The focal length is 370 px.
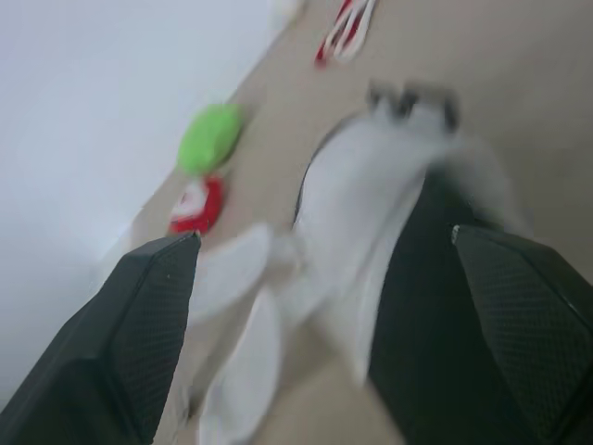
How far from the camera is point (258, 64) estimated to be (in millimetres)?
546

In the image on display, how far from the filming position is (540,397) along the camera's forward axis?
2.62 inches

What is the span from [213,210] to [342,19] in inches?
9.35

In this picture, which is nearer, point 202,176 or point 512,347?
point 512,347

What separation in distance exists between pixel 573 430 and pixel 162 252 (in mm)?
82

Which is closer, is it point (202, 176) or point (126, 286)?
point (126, 286)

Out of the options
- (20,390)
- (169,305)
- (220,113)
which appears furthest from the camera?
(220,113)

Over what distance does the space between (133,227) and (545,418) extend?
68.3 cm

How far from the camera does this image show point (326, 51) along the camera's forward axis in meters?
0.37

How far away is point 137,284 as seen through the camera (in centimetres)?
6.5

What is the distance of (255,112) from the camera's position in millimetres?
463

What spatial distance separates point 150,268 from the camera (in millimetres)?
70

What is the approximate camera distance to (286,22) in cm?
50.9

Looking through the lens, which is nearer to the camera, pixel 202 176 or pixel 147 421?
pixel 147 421

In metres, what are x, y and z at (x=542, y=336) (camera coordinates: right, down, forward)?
(0.045, 0.021, 0.066)

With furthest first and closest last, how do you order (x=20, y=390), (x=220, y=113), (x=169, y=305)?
(x=220, y=113)
(x=169, y=305)
(x=20, y=390)

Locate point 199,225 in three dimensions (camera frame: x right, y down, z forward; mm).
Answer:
(-102, 2, 379)

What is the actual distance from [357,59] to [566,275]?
0.994 ft

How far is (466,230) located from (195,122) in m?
0.44

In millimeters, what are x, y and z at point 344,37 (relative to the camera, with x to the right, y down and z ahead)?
(45, -179, 348)

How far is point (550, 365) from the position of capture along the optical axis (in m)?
0.06

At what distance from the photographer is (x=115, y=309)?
6.1 centimetres
